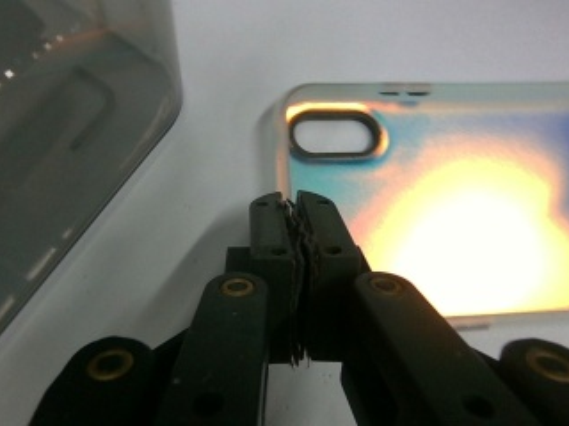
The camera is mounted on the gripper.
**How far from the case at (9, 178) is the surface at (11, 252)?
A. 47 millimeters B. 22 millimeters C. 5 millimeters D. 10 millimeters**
B. 22 millimeters

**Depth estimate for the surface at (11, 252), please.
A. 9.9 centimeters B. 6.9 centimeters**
A. 9.9 centimeters

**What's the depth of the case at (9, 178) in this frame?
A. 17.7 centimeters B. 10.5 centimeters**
B. 10.5 centimeters

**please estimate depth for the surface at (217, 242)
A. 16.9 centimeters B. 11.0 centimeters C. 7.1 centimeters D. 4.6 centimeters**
B. 11.0 centimeters

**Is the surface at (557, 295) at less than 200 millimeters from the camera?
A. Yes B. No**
A. Yes

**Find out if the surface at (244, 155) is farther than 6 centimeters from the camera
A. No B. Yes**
B. Yes

